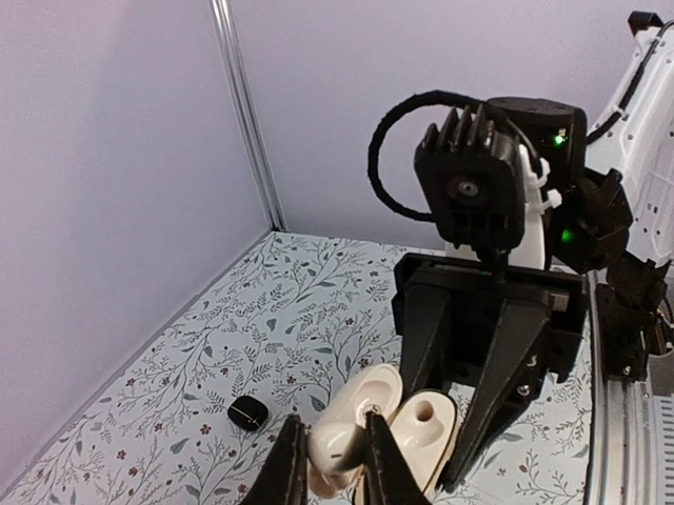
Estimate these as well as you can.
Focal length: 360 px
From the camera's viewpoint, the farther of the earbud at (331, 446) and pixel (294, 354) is pixel (294, 354).
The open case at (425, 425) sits 113 millimetres from the camera.
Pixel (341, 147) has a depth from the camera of 741 millimetres.
